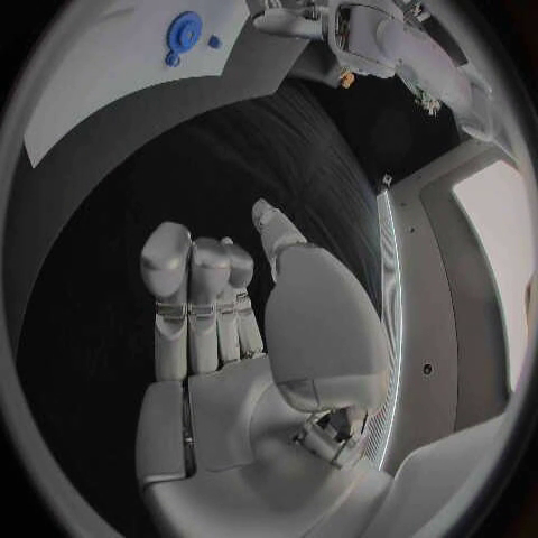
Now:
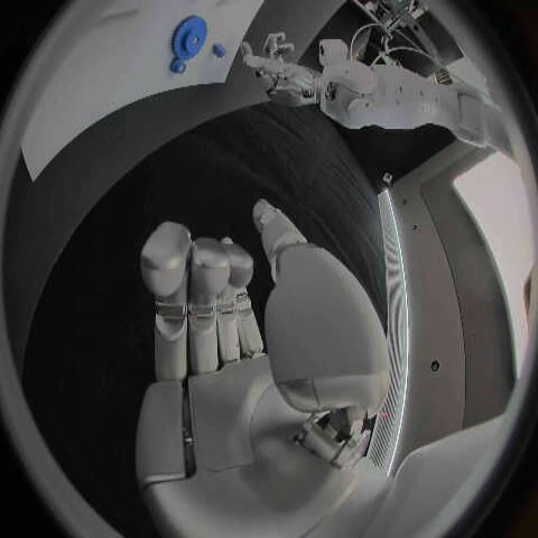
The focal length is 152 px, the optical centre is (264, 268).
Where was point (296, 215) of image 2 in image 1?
[292, 212]
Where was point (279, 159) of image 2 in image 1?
[277, 155]
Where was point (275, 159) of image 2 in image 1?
[273, 155]
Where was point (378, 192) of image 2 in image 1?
[377, 193]
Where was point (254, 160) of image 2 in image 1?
[252, 155]
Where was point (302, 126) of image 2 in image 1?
[302, 123]
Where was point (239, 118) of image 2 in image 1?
[238, 112]
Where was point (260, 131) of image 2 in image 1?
[259, 126]
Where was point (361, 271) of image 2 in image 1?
[357, 271]
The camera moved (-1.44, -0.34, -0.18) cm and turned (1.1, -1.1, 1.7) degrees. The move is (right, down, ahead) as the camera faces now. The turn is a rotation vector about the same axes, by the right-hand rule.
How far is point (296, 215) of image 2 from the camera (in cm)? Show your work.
Same point in image 1: (292, 212)
Lens distortion: too large to triangulate
Estimated depth ≈ 86.9 cm
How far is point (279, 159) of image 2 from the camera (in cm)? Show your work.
Same point in image 1: (277, 155)
Lens distortion: too large to triangulate
Estimated depth ≈ 91.7 cm
